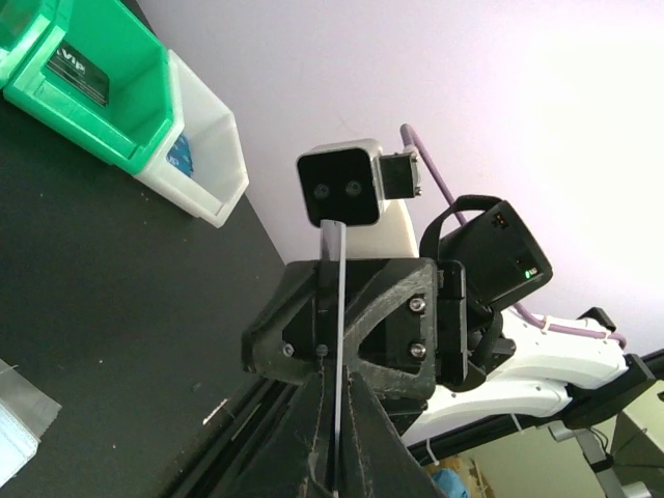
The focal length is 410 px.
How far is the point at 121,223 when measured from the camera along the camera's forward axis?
1.263 feet

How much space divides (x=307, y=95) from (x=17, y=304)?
0.563m

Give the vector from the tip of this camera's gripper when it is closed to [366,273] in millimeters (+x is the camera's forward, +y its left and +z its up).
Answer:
(109, -16, 22)

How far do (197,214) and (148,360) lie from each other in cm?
18.9

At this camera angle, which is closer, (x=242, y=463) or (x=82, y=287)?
(x=82, y=287)

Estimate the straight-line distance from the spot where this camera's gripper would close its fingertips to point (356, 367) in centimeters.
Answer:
5.1

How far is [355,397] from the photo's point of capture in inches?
2.97

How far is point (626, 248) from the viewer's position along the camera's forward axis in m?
0.639

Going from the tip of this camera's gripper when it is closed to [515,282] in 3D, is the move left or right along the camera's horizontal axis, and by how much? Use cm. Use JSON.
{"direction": "right", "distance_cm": 11.4}

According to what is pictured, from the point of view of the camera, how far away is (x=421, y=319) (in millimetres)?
184

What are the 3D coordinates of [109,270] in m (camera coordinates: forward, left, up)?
(0.343, 0.190, -0.015)

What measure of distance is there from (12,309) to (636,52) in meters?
0.797

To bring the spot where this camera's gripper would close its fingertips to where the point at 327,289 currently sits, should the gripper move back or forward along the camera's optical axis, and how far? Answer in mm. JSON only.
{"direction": "forward", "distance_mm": 112}

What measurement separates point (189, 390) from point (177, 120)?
0.863ft

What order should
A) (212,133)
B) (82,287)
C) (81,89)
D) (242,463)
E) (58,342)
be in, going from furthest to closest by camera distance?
(212,133), (81,89), (242,463), (82,287), (58,342)

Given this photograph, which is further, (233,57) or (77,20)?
(233,57)

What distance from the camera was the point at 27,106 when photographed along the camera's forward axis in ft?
1.056

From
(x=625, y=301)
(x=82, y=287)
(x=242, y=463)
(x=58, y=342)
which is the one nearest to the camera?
(x=58, y=342)

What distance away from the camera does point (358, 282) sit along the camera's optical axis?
0.673ft

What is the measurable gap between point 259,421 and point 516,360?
0.262 meters

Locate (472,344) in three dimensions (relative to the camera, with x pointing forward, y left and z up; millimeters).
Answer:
(290, -100, -66)

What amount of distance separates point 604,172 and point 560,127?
9.8 cm

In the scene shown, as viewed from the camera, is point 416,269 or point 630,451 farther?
point 630,451

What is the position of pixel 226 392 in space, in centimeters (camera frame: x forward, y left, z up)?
(40.4, 10.6, -14.0)

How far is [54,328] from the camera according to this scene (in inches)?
10.85

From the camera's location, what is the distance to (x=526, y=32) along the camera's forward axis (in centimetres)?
61.7

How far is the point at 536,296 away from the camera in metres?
0.678
